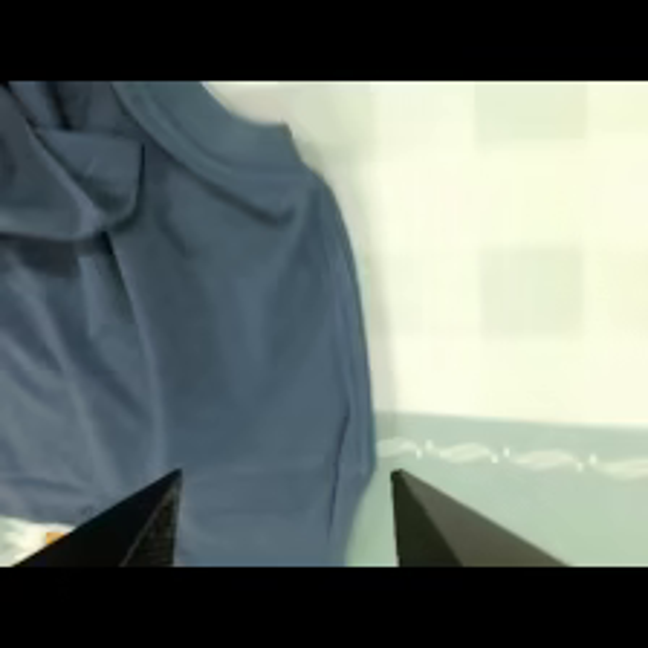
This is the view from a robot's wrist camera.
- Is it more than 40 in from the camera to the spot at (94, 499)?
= no
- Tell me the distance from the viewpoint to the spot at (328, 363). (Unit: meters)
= 0.323
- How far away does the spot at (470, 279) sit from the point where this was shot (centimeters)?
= 27.9
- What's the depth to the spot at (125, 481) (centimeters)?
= 40.6
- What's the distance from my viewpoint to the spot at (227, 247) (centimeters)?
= 32.5
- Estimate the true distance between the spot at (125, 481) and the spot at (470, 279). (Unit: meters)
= 0.242
